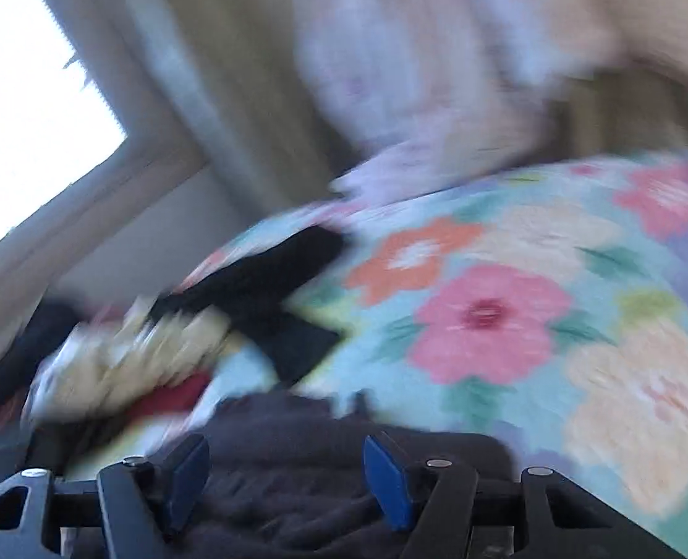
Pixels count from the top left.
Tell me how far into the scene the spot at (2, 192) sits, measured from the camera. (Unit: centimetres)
109.5cm or so.
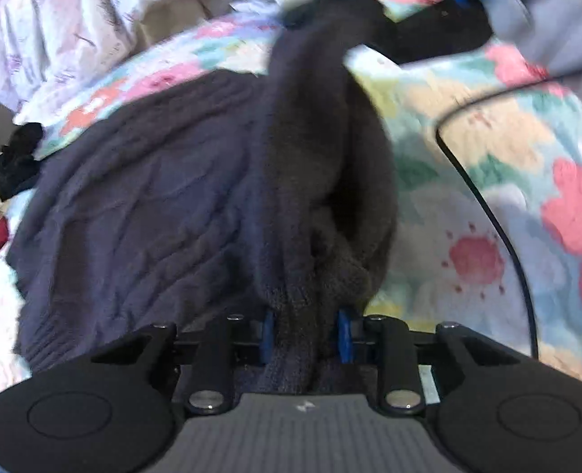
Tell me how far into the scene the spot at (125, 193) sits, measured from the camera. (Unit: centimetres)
24.8cm or so.
